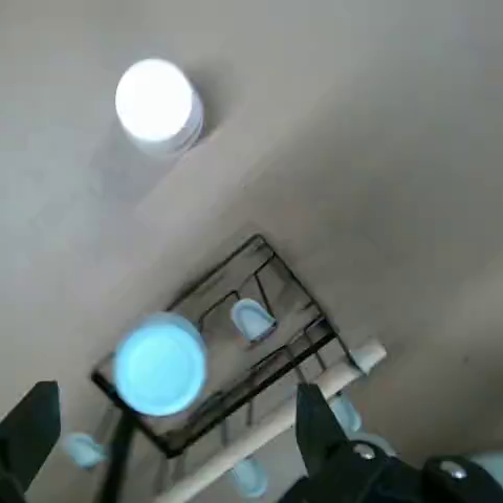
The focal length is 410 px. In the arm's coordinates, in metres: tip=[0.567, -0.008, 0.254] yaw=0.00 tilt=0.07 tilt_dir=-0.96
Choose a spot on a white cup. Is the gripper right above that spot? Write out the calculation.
White cup: pixel (158, 102)
Going straight down, the gripper lands at: (187, 262)
Gap right in the picture ≈ -0.018 m
Gap up in the picture ≈ 0.135 m
Picture right, in the arm's axes = (cos(yaw), sin(yaw)) = (cos(0.00), sin(0.00)) = (1.000, 0.000)
Picture up, in the arm's axes = (-sin(yaw), cos(yaw)) = (0.000, 1.000)
Move = gap right × picture right + gap up × picture up = -0.018 × (1.000, 0.000) + 0.135 × (0.000, 1.000) = (-0.018, 0.135) m
New position = tip + move = (0.567, -0.008) + (-0.018, 0.135) = (0.549, 0.127) m
Length of the move = √((-0.018)² + 0.135²) = 0.136 m
Lined up (within 0.02 m)? 0.136 ≥ 0.02, so no
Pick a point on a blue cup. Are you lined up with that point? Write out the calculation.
Blue cup: pixel (162, 365)
Going straight down, the gripper lands at: (187, 262)
Gap right in the picture ≈ -0.014 m
Gap up in the picture ≈ -0.032 m
Picture right, in the arm's axes = (cos(yaw), sin(yaw)) = (cos(0.00), sin(0.00)) = (1.000, 0.000)
Picture up, in the arm's axes = (-sin(yaw), cos(yaw)) = (0.000, 1.000)
Move = gap right × picture right + gap up × picture up = -0.014 × (1.000, 0.000) + (-0.032) × (0.000, 1.000) = (-0.014, -0.032) m
New position = tip + move = (0.567, -0.008) + (-0.014, -0.032) = (0.553, -0.040) m
Length of the move = √((-0.014)² + (-0.032)²) = 0.035 m
Lined up (within 0.02 m)? 0.035 ≥ 0.02, so no
